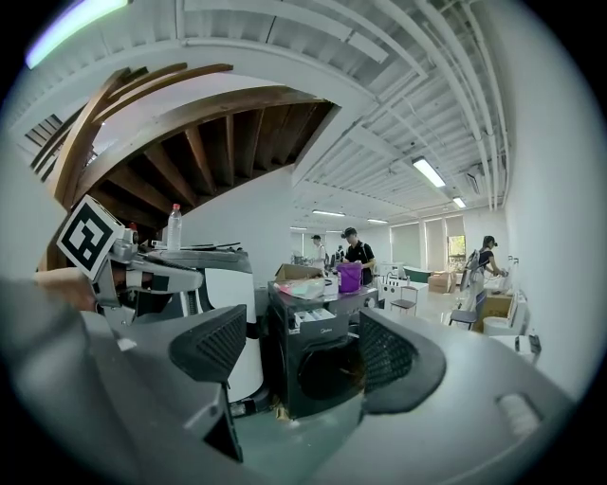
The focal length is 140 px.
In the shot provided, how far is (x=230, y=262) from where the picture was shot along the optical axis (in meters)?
0.636

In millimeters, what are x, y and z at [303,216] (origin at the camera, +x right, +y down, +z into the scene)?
(-18, -722, 4793)

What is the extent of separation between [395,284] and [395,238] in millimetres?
2830

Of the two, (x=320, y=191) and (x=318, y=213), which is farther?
(x=318, y=213)

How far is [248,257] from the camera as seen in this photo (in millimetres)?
809

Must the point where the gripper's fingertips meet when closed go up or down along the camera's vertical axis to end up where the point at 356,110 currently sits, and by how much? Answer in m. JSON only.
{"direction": "up", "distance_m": 1.223}

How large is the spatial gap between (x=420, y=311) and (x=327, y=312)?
9.381ft

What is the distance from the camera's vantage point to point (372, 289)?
79.6cm

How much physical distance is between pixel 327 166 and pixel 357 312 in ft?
7.837

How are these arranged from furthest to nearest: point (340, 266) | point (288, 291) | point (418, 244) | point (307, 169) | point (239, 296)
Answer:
point (418, 244)
point (307, 169)
point (340, 266)
point (288, 291)
point (239, 296)

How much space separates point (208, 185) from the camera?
4.394ft

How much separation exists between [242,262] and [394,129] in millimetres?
2195

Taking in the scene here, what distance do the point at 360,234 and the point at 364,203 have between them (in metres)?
1.903

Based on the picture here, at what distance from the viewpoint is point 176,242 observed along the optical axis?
555mm

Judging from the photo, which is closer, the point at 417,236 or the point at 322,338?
the point at 322,338

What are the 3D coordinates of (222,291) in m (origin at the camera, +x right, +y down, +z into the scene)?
(-0.361, 0.239, 0.567)

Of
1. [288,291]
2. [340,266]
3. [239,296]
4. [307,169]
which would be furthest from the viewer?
[307,169]

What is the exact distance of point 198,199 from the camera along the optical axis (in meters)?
1.510

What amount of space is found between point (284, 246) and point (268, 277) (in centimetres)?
48.4

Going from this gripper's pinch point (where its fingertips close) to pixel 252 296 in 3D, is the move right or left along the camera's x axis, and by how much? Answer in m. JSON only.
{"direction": "left", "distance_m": 0.263}

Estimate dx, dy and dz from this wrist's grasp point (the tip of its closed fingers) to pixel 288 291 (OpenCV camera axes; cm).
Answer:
(-7.0, 22.8, 61.4)

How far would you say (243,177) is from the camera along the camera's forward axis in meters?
1.761

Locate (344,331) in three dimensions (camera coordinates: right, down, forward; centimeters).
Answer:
(16.2, 36.7, 49.2)

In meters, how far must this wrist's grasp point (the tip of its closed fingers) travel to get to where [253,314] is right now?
0.734

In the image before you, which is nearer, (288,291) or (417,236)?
(288,291)

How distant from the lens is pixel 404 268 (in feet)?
15.446

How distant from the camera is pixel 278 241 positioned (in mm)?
2029
